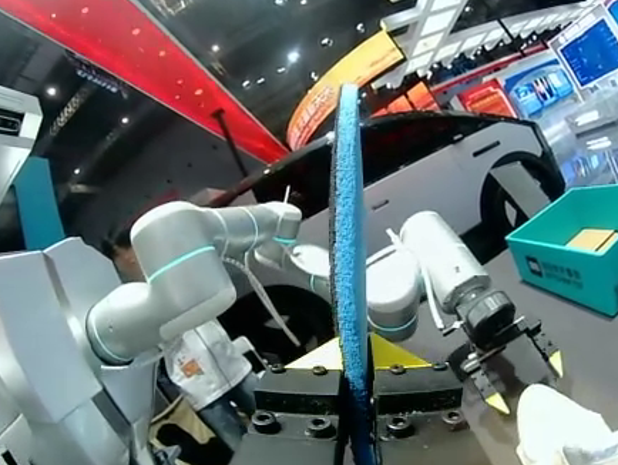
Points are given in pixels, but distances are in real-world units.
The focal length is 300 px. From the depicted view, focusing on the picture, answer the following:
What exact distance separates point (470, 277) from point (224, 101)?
6.638 m

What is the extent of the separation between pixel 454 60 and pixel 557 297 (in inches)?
300.94

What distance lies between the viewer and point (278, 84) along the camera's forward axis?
633.0 centimetres

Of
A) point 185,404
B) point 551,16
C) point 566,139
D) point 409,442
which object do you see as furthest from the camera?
point 551,16

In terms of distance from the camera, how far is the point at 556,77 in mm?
4675

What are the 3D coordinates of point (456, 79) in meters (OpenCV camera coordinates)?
(3.412, -3.729, 5.967)

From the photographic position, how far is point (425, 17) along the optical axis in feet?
17.337

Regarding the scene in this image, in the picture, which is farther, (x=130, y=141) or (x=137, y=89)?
(x=130, y=141)

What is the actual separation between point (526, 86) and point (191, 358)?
309.00 inches

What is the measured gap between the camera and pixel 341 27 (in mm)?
5425

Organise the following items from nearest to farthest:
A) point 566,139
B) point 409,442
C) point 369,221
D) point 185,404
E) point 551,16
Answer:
point 409,442
point 185,404
point 369,221
point 566,139
point 551,16

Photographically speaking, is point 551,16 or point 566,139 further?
point 551,16

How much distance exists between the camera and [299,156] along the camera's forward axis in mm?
2775

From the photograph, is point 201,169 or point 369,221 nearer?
point 369,221

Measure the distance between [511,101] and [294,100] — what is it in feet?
17.045

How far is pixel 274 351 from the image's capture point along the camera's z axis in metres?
2.792

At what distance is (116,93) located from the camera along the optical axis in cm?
451.9

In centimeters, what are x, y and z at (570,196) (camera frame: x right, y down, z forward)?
(74.9, -10.6, 63.0)

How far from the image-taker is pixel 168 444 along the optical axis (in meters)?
1.389

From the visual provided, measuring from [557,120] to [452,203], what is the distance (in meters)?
4.700

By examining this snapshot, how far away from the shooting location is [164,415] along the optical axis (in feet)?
5.199

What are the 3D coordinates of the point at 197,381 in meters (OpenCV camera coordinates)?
(-0.544, 0.682, 1.222)

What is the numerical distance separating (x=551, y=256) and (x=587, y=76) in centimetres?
744.0
